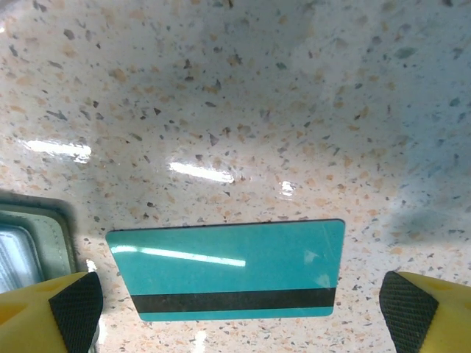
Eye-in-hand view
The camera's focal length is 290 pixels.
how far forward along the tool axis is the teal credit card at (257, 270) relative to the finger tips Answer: 17 millimetres
